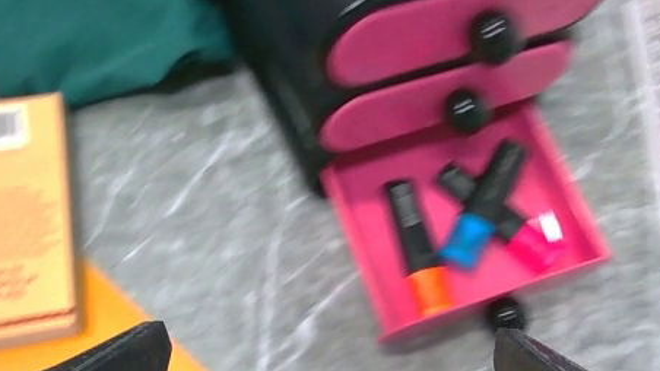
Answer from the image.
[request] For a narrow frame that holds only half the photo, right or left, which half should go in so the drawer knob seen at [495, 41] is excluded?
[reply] left
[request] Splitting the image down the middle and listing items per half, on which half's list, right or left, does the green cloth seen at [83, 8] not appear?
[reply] right
